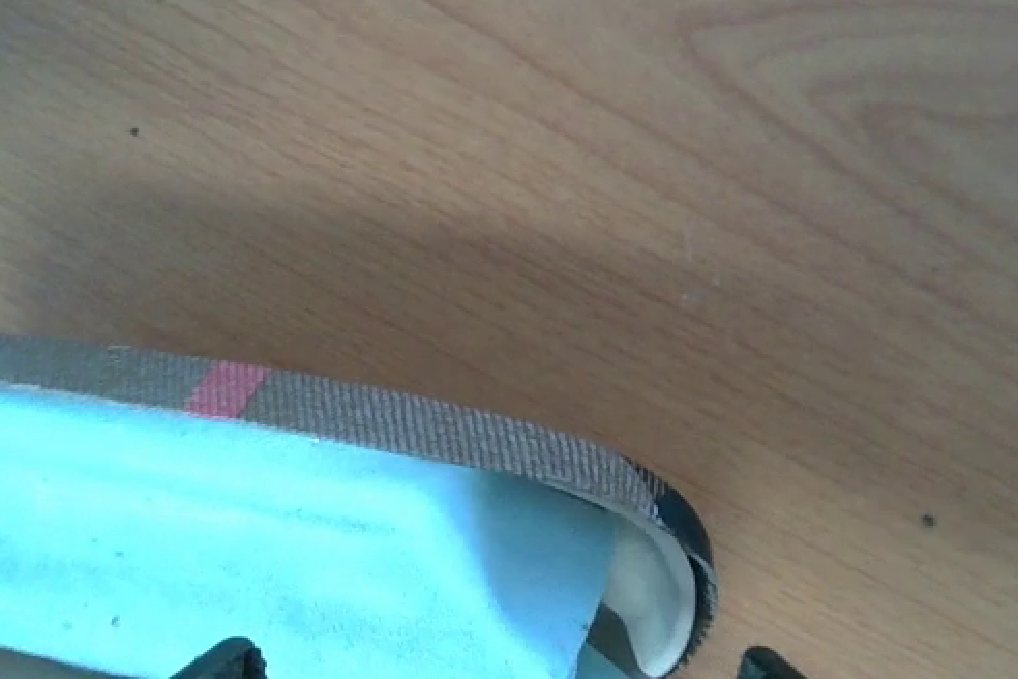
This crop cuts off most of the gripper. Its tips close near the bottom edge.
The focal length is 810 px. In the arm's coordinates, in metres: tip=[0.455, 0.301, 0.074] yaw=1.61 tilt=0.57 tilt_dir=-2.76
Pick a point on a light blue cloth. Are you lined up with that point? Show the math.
Light blue cloth: pixel (416, 597)
Spot straight below the gripper: (547, 610)
Offset right in the image ≈ -0.024 m
Offset up in the image ≈ 0.000 m
Image right, in the arm's axes = (cos(yaw), sin(yaw)) = (cos(1.61), sin(1.61)) = (-0.039, 0.999)
Image up, in the arm's axes = (-sin(yaw), cos(yaw)) = (-0.999, -0.039)
Move = offset right * image right + offset up * image up = -0.024 * (-0.039, 0.999) + 0.000 * (-0.999, -0.039) = (0.001, -0.024) m
New position = tip + move = (0.455, 0.301) + (0.001, -0.024) = (0.456, 0.277) m
Distance to move = sqrt(0.001^2 + (-0.024)^2) = 0.024 m
Lined up (within 0.02 m)? 0.024 >= 0.02, so no
